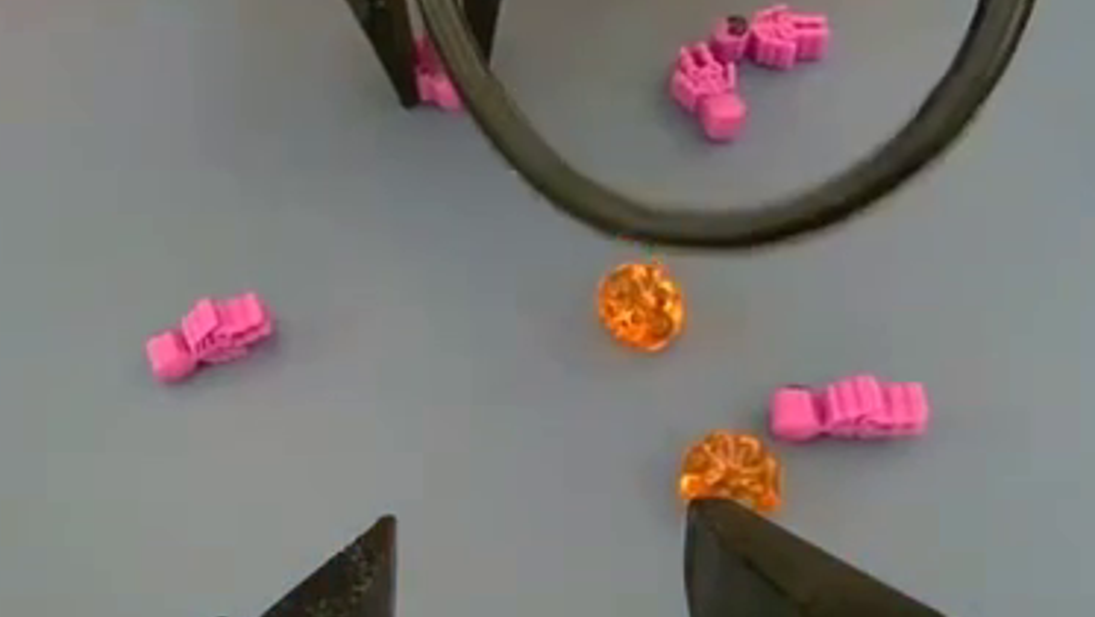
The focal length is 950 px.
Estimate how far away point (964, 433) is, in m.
0.23
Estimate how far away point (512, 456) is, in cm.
24.1
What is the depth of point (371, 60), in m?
0.32
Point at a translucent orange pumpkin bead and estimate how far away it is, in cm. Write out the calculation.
Pixel: (641, 295)
Opposite edges: (639, 262), (639, 348)
Apparent size = 348 − 262 = 86 px
Real size ≈ 2.3 cm
Distance from the camera = focal length × real size / apparent size = 950 × 2.3 / 86 = 25.4 cm
